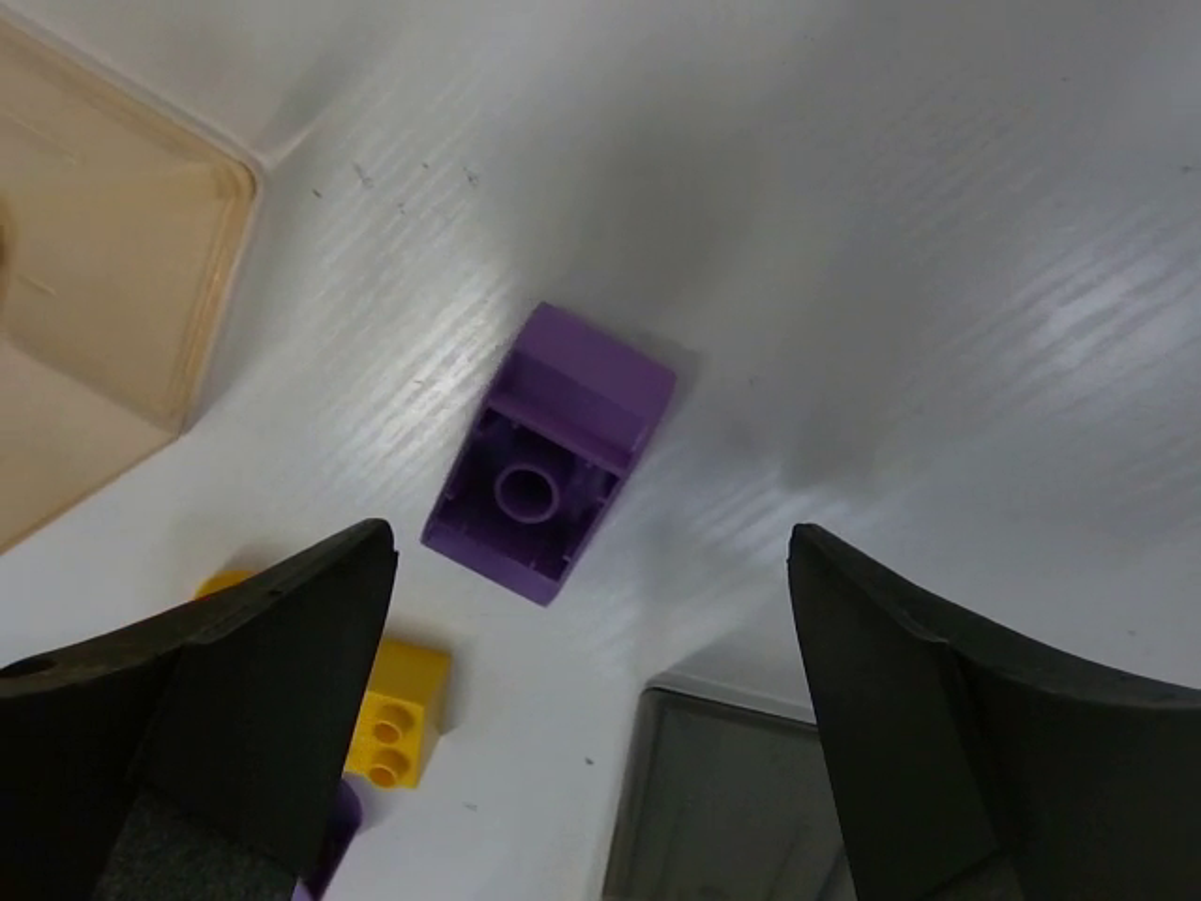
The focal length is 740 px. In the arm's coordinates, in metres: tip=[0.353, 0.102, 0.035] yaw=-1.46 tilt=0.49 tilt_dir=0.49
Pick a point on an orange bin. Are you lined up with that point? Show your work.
Orange bin: pixel (113, 282)
Where the gripper would land: (597, 520)
Error right in the image: about -0.114 m
Error up in the image: about 0.045 m
Image right, in the arm's axes = (cos(yaw), sin(yaw)) = (cos(-1.46), sin(-1.46)) = (0.111, -0.994)
Image up, in the arm's axes = (-sin(yaw), cos(yaw)) = (0.994, 0.111)
Move = error right * image right + error up * image up = -0.114 * (0.111, -0.994) + 0.045 * (0.994, 0.111) = (0.032, 0.118) m
Goal = tip + move = (0.353, 0.102) + (0.032, 0.118) = (0.385, 0.220) m
Length of the move = sqrt(0.032^2 + 0.118^2) = 0.122 m
Lined up (within 0.02 m)? 0.122 >= 0.02, so no
